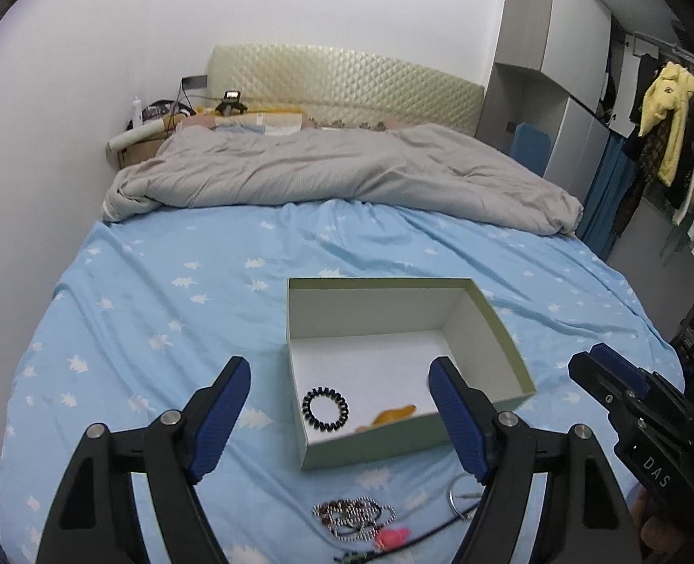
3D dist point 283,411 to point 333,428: 58 mm
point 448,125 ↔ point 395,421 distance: 1906 mm
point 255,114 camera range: 1173 mm
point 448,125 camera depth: 1594 mm
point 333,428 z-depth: 283 mm
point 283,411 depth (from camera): 289 mm
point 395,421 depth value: 192 mm
